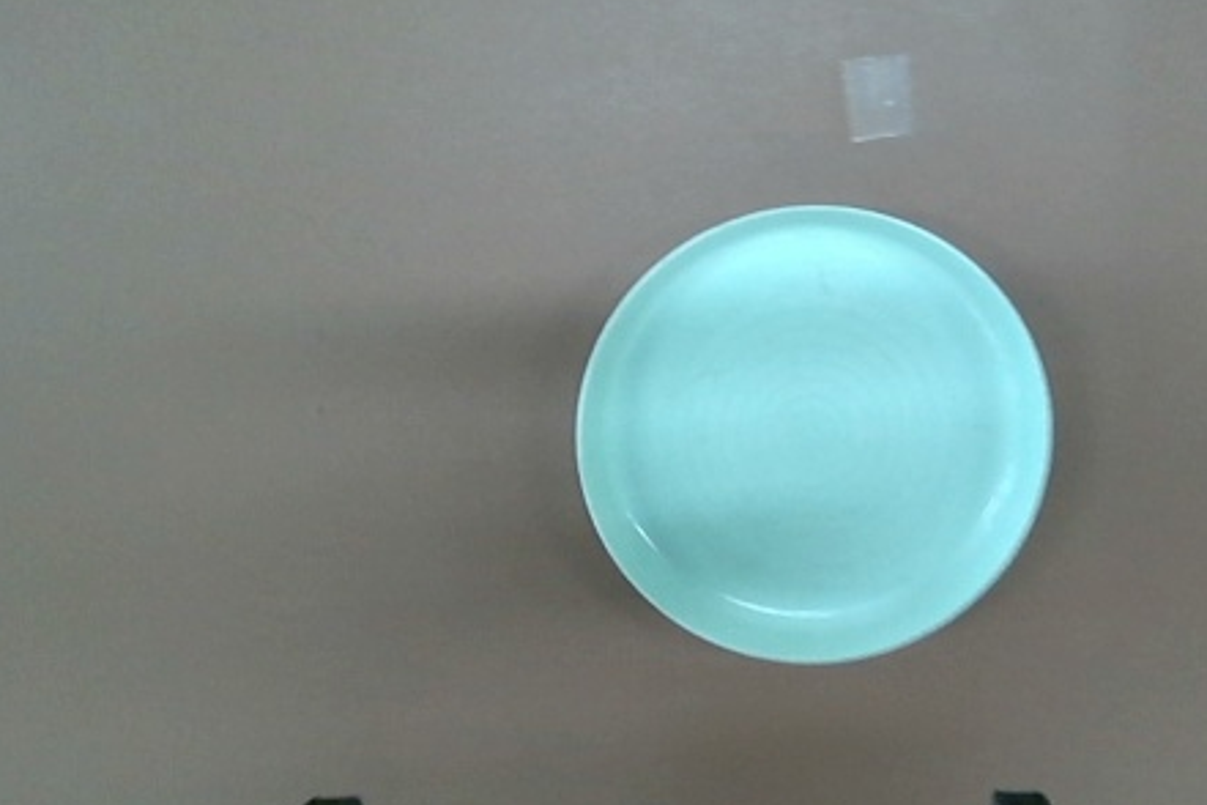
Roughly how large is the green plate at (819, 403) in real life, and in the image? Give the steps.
Real span ≈ 18.5 cm
Edge pixels: (578, 433), (1049, 433)
Span in pixels = 1049 − 578 = 471 px
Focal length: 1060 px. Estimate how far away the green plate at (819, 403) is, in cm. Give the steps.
Depth = focal length × real span ÷ span in pixels = 1060 × 18.5 ÷ 471 = 41.6 cm
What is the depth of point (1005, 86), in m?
0.397
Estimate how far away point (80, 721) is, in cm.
45.9
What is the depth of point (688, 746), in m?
0.464
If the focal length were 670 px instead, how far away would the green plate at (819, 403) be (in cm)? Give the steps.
Depth = focal length × real span ÷ span in pixels = 670 × 18.5 ÷ 471 = 26.3 cm
